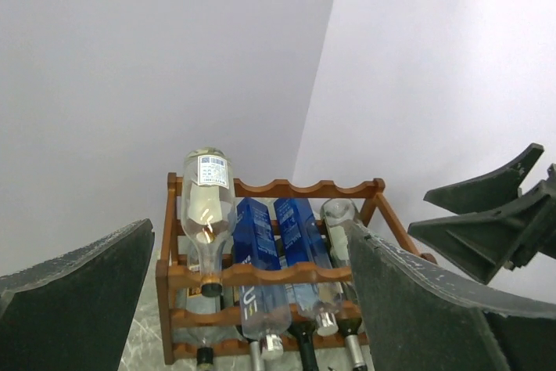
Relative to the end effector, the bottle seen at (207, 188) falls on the left.
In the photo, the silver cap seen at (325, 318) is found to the right of the gripper.
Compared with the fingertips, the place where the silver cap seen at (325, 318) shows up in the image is lower.
